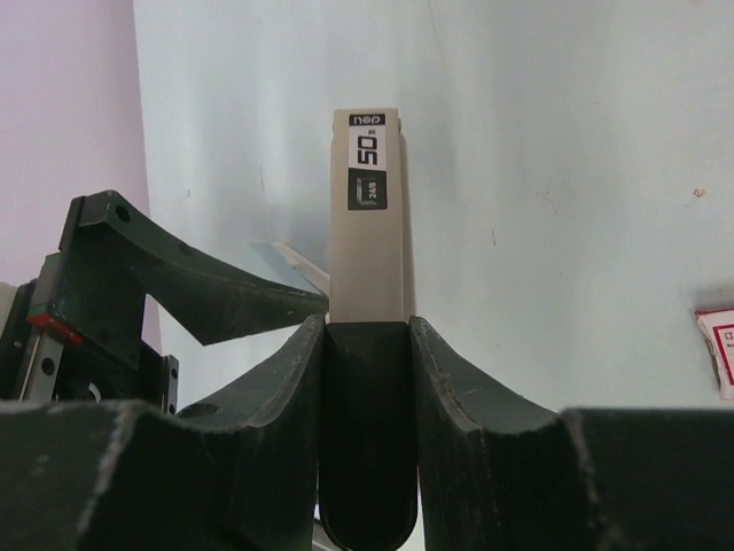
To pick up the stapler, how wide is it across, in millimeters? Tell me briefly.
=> Looks like 22 millimeters.
